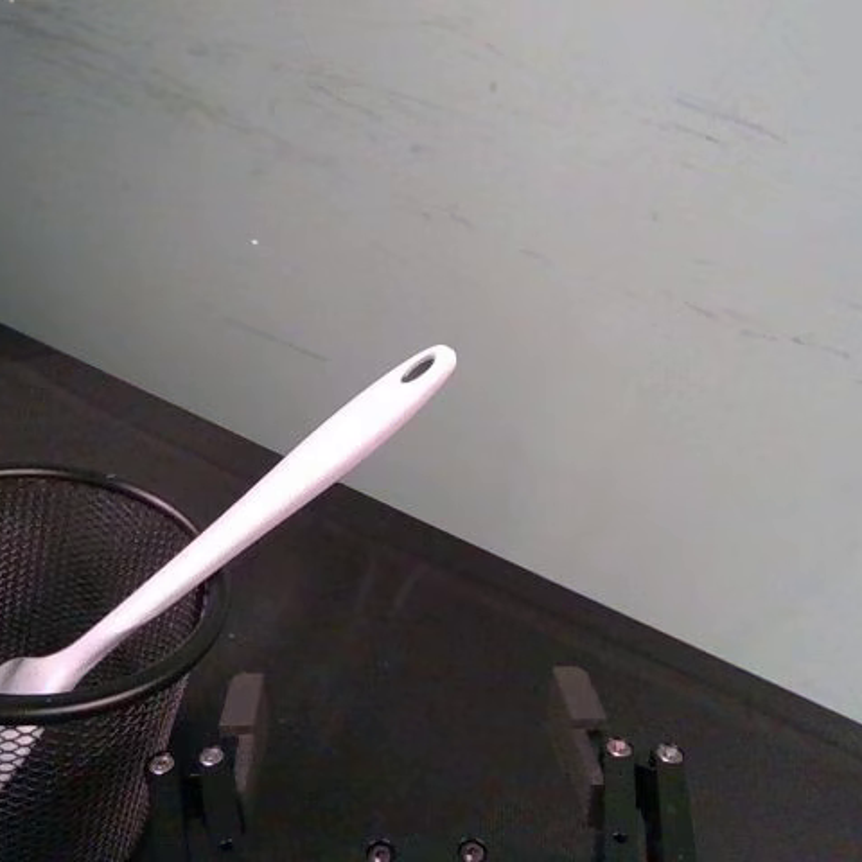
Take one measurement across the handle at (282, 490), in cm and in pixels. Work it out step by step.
Real span ≈ 13.3 cm
Opposite edges: (77, 660), (451, 352)
Apparent span = √((451 − 77)² + (660 − 352)²) = 484 px
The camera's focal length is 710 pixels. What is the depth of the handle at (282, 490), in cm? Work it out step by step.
Depth = focal length × real span / apparent span = 710 × 13.3 / 484 = 19.5 cm
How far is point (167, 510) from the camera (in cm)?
20.9
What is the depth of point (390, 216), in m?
0.678
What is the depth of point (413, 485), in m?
0.777
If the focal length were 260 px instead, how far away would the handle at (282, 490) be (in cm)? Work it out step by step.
Depth = focal length × real span / apparent span = 260 × 13.3 / 484 = 7.1 cm
